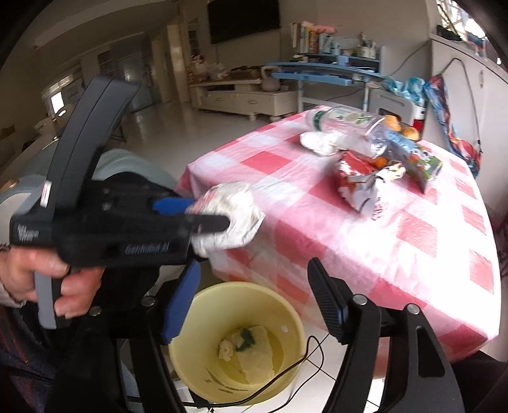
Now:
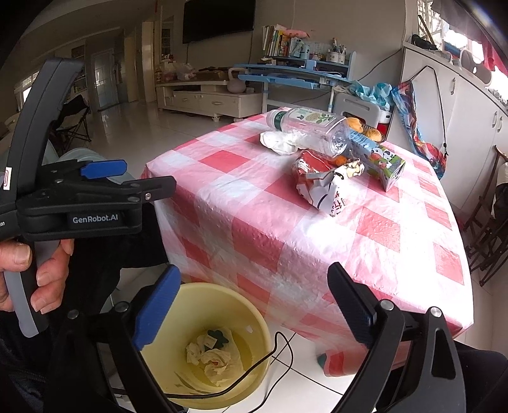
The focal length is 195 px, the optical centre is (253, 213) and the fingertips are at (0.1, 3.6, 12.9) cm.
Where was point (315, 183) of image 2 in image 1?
[357, 187]
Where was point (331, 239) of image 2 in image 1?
[372, 243]
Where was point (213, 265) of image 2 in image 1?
[254, 265]
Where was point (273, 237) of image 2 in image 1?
[316, 241]
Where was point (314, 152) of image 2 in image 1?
[354, 154]
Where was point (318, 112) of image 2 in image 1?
[357, 112]
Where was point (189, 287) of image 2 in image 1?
[228, 286]
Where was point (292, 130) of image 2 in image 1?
[331, 130]
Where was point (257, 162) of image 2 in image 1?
[299, 163]
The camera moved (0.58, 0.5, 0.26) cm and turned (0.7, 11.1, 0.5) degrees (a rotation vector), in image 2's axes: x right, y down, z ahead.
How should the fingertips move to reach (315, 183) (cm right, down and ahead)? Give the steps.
Match in image 1: (357, 187)
Lens distortion: too large to triangulate
Depth ≈ 18.6 cm
Right of the camera ≈ 6.1 cm
Down from the camera ≈ -3.0 cm
From the fingertips = (right, down, depth) − fingertips = (6.1, -3.0, 18.6) − (0.1, 3.6, 12.9) = (6.0, -6.6, 5.7) cm
Between the fingers? no
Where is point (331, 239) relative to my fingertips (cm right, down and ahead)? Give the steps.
Match in image 1: (372, 243)
Lens distortion: too large to triangulate
Depth ≈ 17.4 cm
Right of the camera ≈ 7.4 cm
Down from the camera ≈ 2.4 cm
From the fingertips = (right, down, depth) − fingertips = (7.4, 2.4, 17.4) − (0.1, 3.6, 12.9) = (7.3, -1.2, 4.5) cm
Between the fingers? no
